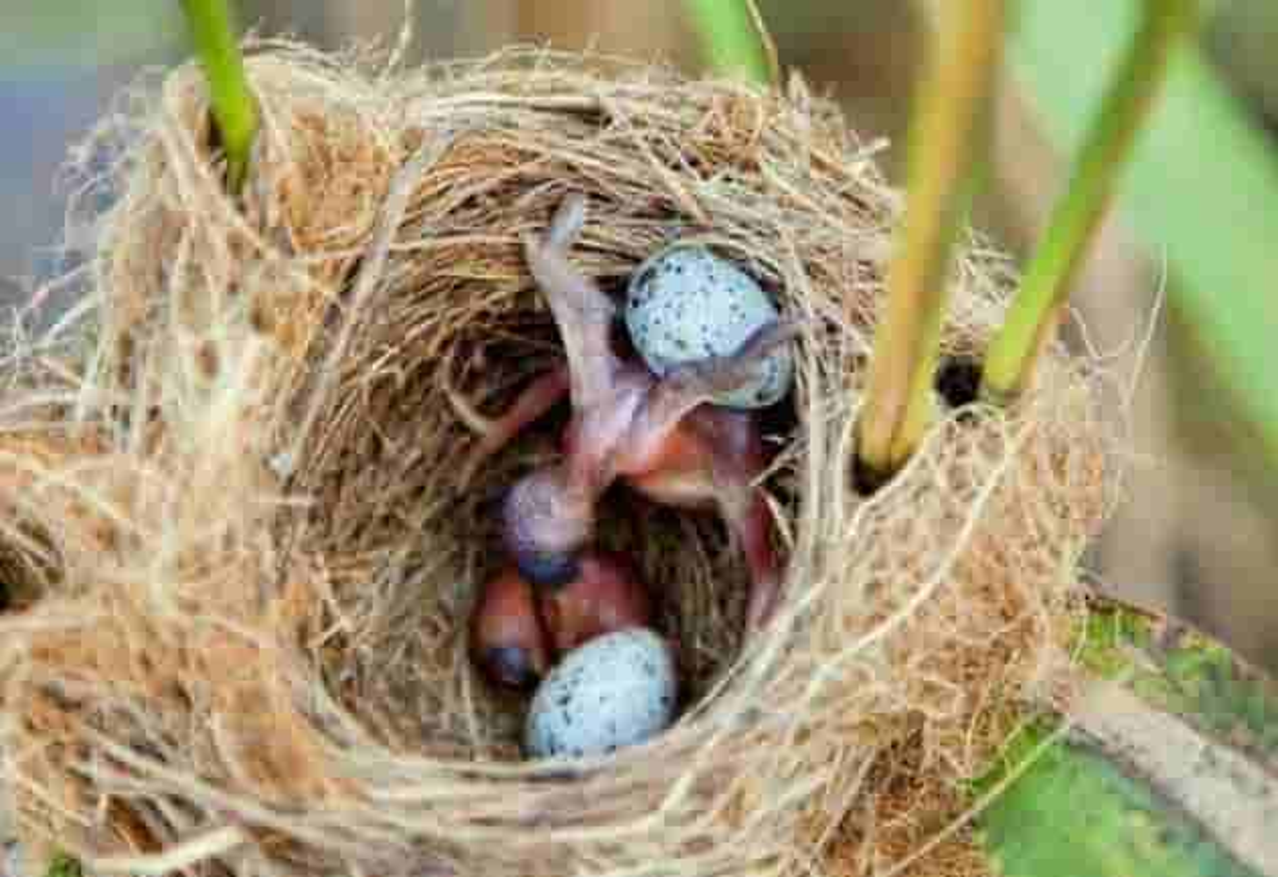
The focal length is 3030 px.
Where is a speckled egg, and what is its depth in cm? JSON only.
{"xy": [703, 319], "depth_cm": 28.3}
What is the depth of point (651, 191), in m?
0.29
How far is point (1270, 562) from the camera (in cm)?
33.9
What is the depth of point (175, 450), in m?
0.25
